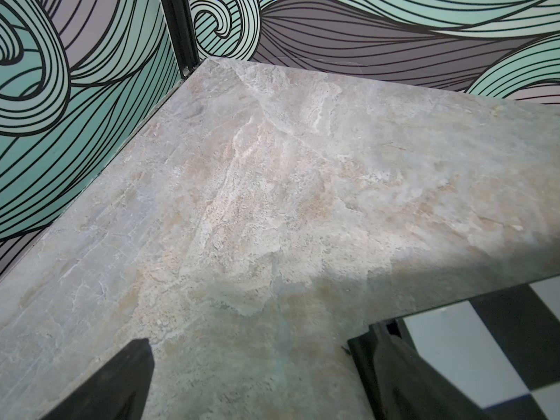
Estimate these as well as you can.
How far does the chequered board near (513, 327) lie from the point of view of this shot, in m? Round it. 0.13 meters.
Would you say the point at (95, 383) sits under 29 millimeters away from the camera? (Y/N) N.
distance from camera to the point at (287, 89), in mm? 330 millimeters.
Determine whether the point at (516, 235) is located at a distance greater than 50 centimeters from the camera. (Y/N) N.
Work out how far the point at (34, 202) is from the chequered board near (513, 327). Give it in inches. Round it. 15 inches.
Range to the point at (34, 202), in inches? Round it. 9 inches.
